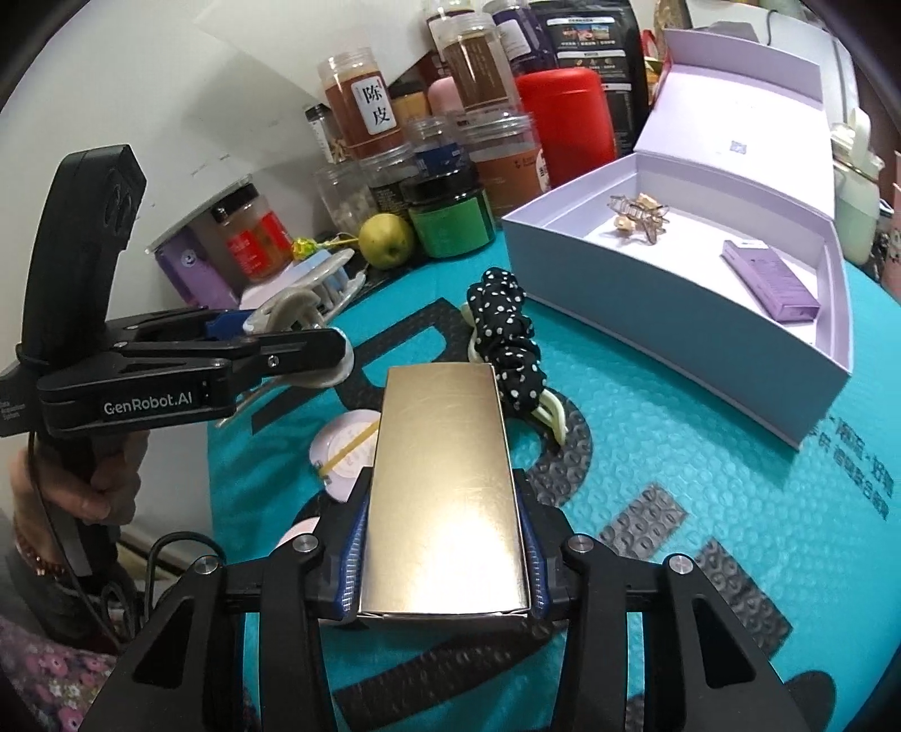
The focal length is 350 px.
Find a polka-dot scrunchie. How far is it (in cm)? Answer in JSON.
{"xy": [505, 331], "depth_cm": 15.9}
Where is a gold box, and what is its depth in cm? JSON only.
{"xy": [442, 552], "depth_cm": 8.5}
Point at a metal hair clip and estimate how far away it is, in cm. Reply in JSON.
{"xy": [642, 211], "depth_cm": 22.6}
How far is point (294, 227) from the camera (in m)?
0.382
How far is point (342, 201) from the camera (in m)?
0.346
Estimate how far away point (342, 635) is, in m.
0.121
